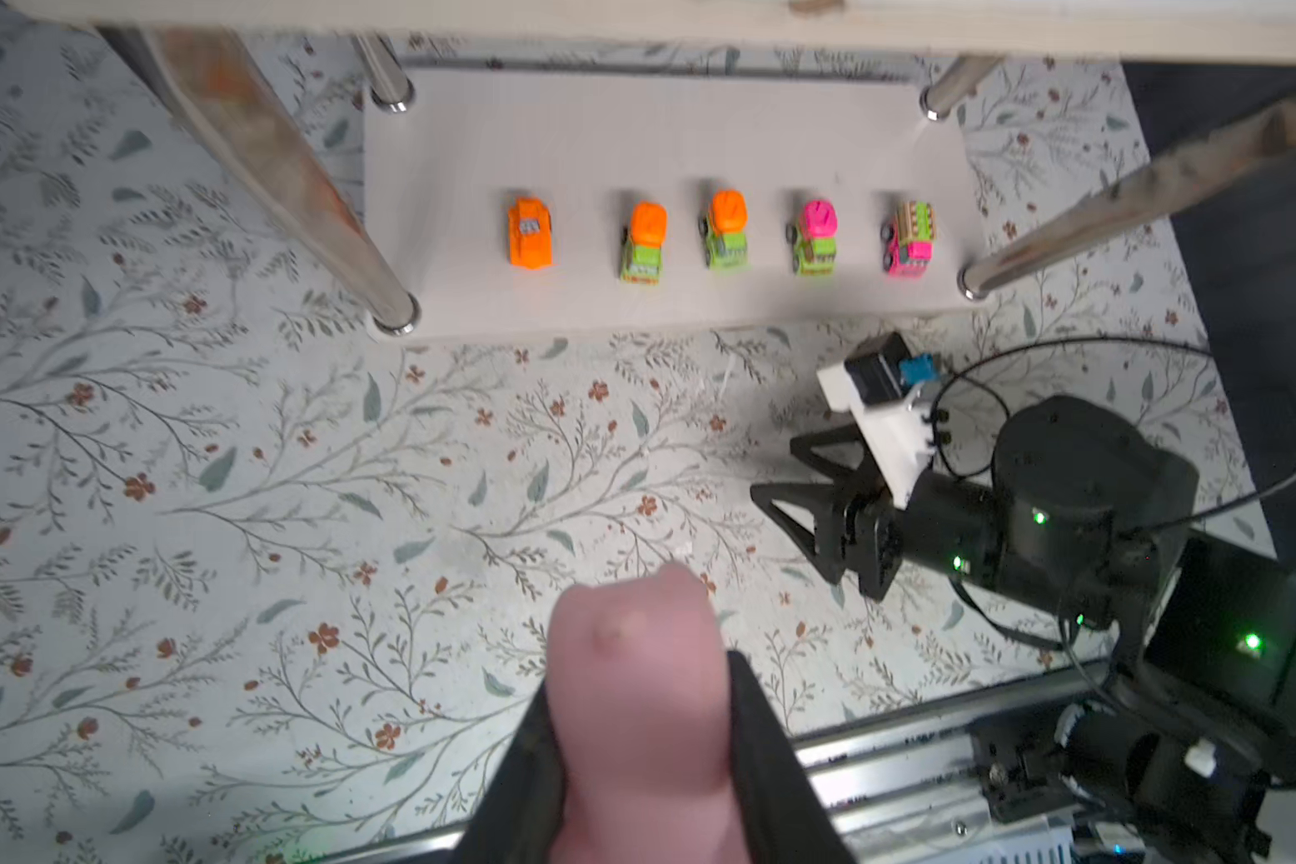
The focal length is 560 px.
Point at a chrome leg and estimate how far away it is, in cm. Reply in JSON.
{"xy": [1204, 164], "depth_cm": 30.3}
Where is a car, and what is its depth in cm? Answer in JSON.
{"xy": [810, 233], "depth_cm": 42.5}
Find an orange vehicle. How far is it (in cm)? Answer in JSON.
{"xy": [526, 216], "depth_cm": 38.1}
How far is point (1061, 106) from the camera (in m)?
0.622
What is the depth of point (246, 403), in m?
0.417
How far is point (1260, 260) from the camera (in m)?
0.579
